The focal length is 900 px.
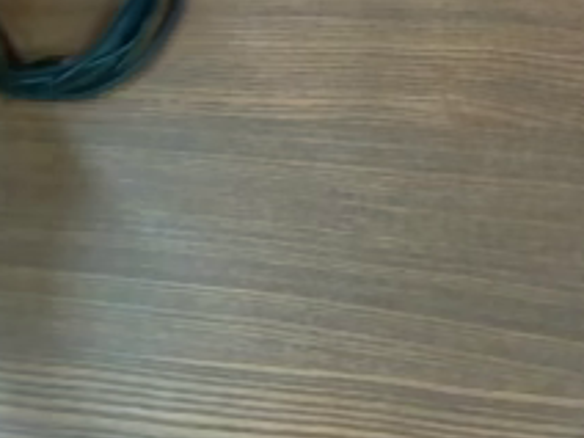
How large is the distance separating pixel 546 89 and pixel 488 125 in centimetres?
3.0

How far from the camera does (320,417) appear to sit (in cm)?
40.7

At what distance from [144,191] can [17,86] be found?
0.289ft

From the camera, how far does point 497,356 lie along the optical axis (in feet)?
1.316

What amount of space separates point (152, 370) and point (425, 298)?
5.19 inches

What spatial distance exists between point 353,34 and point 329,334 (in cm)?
14.4

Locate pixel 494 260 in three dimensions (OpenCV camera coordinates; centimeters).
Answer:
(9.0, 1.9, 40.8)

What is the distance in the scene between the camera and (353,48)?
0.434 metres

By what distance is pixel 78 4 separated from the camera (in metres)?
0.460

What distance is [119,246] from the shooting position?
0.435 metres

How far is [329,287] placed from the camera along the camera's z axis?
41.6 centimetres

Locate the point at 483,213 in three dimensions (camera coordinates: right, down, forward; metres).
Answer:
(0.085, -0.002, 0.412)

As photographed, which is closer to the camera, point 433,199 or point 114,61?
point 433,199

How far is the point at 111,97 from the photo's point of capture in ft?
1.470

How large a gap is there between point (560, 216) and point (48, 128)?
0.825 feet

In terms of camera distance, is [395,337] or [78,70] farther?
[78,70]

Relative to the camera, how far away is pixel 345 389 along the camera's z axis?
1.338 ft

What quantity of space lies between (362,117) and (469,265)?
0.280 feet

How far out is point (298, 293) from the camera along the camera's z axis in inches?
16.46

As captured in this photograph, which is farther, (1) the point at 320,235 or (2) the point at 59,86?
(2) the point at 59,86

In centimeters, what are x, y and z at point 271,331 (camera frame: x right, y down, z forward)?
(-1.0, 5.3, 41.7)
